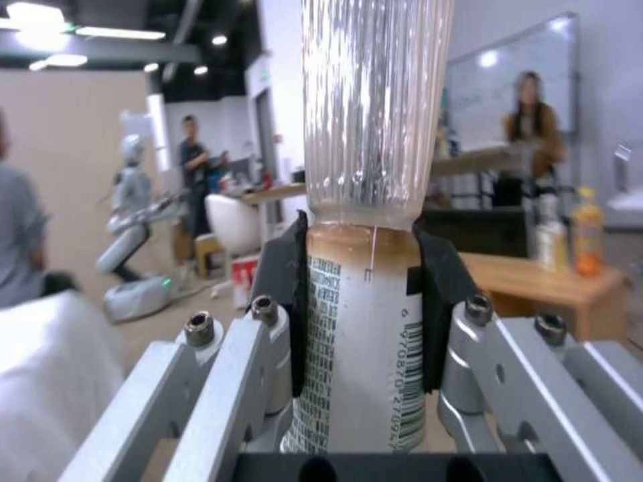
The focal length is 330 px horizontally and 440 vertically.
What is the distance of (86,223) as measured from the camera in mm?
2981

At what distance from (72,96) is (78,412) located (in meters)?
3.047

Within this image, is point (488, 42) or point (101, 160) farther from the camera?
point (488, 42)

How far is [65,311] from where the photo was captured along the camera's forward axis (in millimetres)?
1196

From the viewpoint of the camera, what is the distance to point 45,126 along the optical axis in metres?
2.848

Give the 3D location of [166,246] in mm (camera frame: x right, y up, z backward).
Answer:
(-1904, -69, -3904)

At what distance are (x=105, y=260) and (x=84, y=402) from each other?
2284 millimetres

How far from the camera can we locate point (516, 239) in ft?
4.272

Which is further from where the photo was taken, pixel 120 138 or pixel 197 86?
pixel 197 86

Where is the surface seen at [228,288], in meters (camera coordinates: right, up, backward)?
(-0.949, -0.369, -3.219)

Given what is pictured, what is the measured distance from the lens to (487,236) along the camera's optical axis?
1.411 meters

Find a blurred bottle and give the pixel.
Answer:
[364,269]

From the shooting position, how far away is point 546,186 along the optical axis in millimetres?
2839

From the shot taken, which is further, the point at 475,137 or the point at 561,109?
the point at 561,109

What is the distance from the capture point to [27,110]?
283.7cm

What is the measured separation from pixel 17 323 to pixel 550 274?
1.705 m

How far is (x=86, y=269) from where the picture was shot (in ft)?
9.750

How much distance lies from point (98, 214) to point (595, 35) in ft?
16.328
